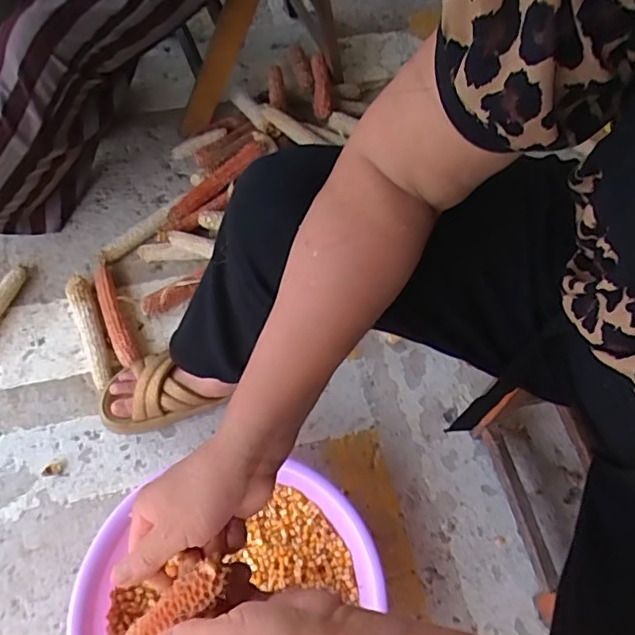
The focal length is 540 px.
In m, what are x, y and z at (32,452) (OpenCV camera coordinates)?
(-0.401, 0.190, 0.765)

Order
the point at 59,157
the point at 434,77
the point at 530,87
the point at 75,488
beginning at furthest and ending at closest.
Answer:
the point at 59,157
the point at 75,488
the point at 434,77
the point at 530,87

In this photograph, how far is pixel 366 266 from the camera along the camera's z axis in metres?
0.349

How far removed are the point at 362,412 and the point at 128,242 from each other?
0.474 m

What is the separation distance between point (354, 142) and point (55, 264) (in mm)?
725

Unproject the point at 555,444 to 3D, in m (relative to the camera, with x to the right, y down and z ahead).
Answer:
(0.351, 0.187, 0.802)

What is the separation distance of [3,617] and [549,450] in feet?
2.494

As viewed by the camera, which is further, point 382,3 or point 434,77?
point 382,3

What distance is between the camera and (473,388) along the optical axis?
0.840 meters

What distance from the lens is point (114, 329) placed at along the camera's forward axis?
819 millimetres

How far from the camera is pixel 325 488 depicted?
68.4cm

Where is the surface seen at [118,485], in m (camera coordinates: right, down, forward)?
(-0.275, 0.232, 0.750)

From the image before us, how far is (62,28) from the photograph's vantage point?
69.8cm

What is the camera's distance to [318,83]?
1.010m

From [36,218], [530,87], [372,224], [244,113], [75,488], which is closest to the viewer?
[530,87]

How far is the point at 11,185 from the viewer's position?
816mm

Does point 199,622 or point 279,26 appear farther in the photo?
point 279,26

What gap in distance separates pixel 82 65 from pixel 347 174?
1.900 ft

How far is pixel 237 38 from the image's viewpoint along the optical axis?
2.967 feet

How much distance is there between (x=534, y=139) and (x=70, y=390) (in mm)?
748

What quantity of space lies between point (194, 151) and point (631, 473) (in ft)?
2.881

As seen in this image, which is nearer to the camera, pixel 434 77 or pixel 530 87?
pixel 530 87

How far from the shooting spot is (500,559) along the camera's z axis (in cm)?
72.2
